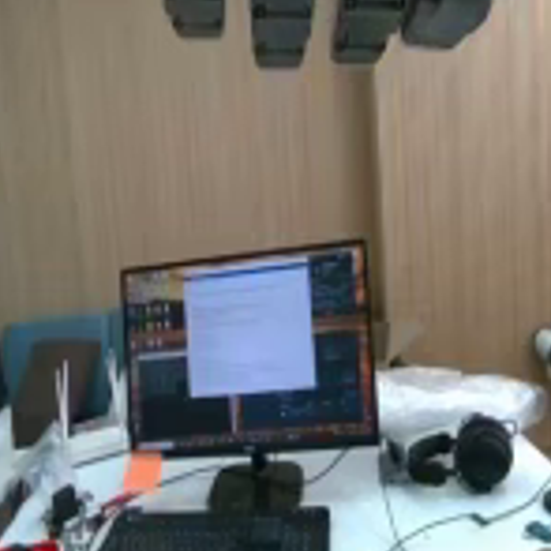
Input: Along the viewing direction, how far away is the black keyboard at 211,545? A rough figure will do.
Output: 1.0 m
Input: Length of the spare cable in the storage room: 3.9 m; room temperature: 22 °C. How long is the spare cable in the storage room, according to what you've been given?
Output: The spare cable in the storage room is 3.9 m long.
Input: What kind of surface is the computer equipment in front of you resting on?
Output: It is resting on a cluttered white desk.
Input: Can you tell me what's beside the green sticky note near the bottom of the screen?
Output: The sticky note is orange, not green.
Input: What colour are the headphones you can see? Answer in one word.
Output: Black
